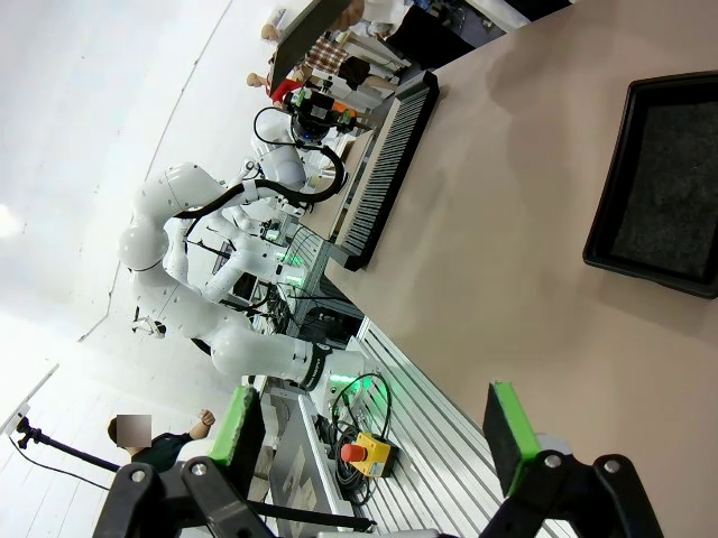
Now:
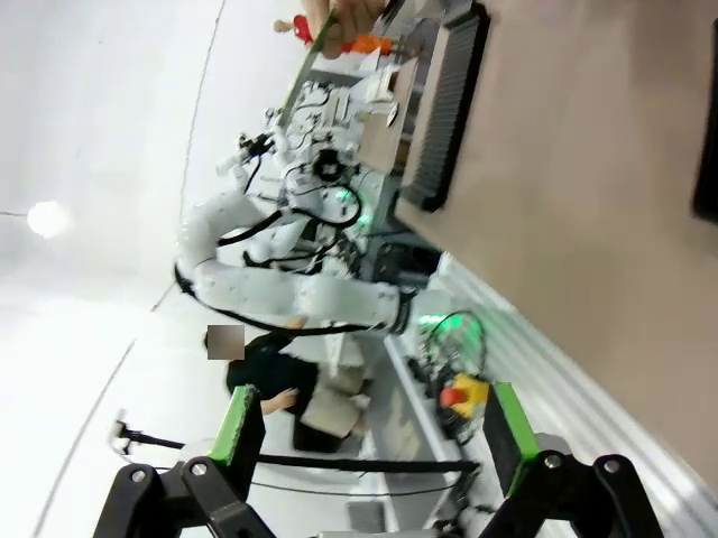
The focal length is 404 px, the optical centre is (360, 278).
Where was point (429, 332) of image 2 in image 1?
[339, 391]
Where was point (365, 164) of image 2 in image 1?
[307, 228]
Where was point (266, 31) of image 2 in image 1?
[238, 83]
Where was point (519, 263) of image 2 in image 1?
[424, 321]
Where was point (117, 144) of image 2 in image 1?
[76, 163]
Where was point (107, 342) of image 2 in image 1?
[30, 360]
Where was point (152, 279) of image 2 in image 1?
[85, 309]
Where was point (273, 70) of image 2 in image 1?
[239, 123]
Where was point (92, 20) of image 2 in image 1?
[82, 33]
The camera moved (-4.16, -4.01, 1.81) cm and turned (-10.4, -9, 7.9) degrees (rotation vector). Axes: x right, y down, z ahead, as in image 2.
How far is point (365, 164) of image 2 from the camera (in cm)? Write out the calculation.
In image 1: (307, 228)
Lens distortion: small
Corrected for the turn = (307, 228) rotated by (10.4, 9, -7.9) degrees = (358, 156)
Disparity in y = 156 - 164 = -8 px, too small to triangulate
Depth: about 250.5 cm
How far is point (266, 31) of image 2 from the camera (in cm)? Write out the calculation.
In image 1: (238, 83)
Lens distortion: too large to triangulate
Depth: about 440.0 cm
